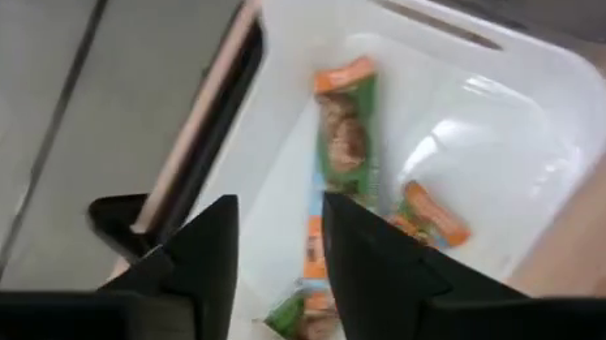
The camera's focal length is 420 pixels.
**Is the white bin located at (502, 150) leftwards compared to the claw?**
Nope.

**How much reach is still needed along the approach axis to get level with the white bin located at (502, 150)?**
About 95 millimeters.

